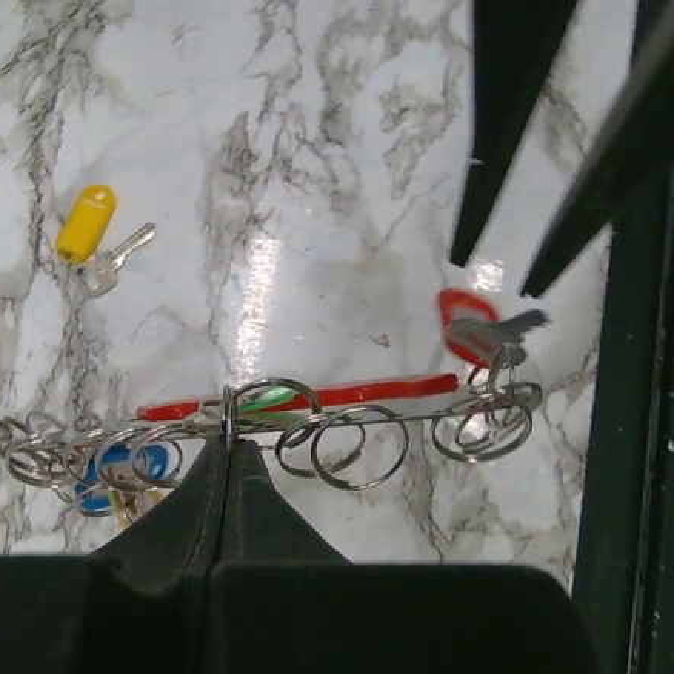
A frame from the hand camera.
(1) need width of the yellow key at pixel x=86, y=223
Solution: 0.9 inches
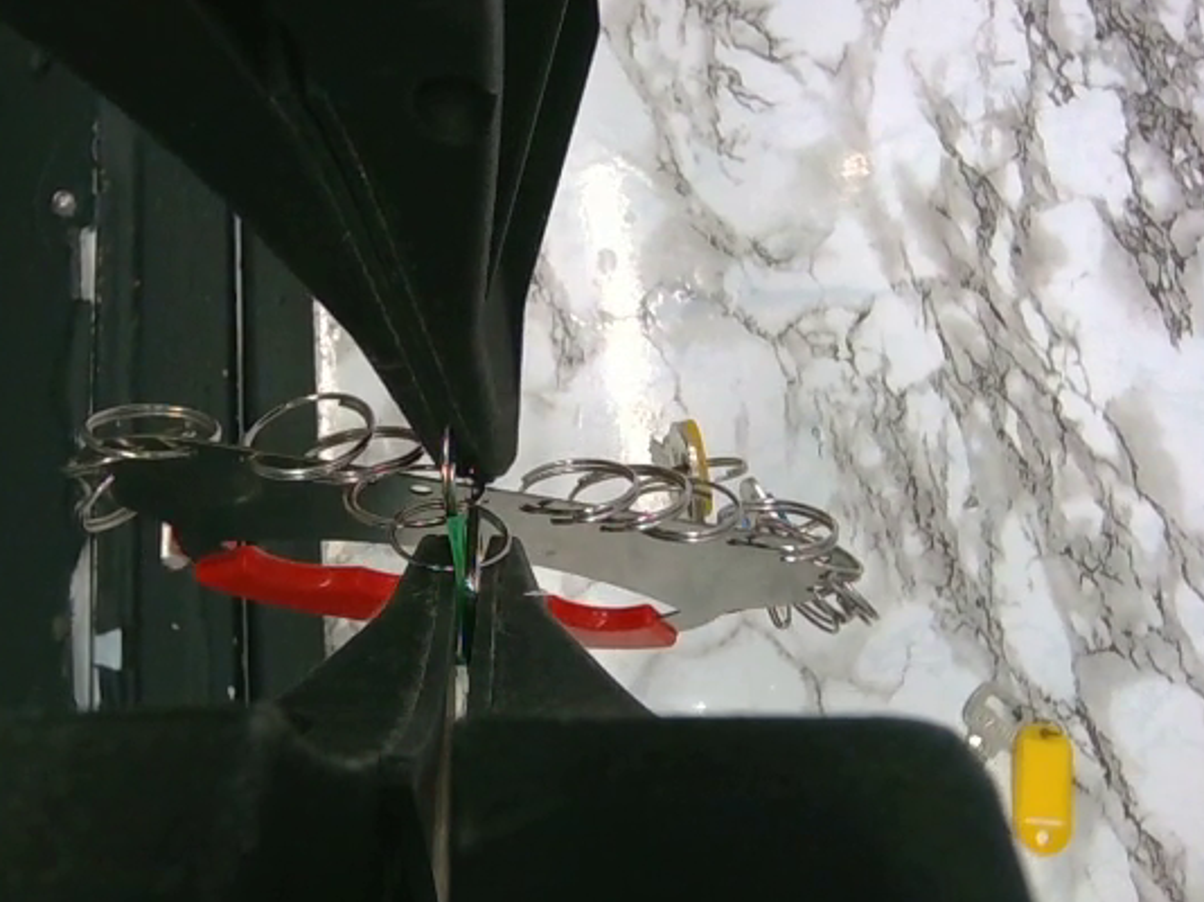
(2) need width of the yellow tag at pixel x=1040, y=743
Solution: 0.9 inches
